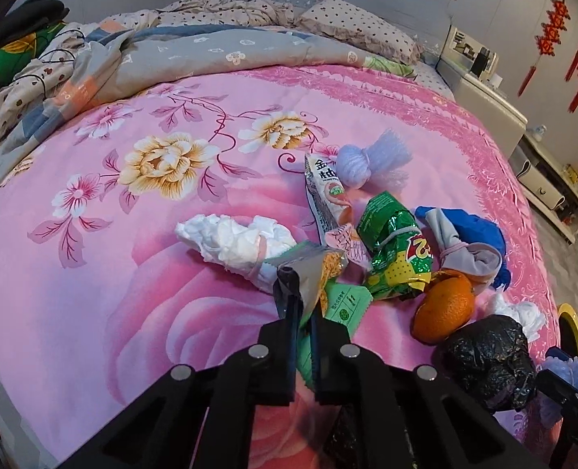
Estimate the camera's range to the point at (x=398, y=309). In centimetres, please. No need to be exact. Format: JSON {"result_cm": 17}
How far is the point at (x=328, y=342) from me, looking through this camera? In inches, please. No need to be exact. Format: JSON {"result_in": 3}
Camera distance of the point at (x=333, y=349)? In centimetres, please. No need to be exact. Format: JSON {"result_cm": 8}
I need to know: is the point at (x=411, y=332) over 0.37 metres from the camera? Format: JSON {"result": false}
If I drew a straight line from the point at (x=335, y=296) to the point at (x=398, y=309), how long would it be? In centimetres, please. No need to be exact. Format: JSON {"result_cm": 6}
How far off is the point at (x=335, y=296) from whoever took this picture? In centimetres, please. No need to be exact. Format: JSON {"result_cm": 14}
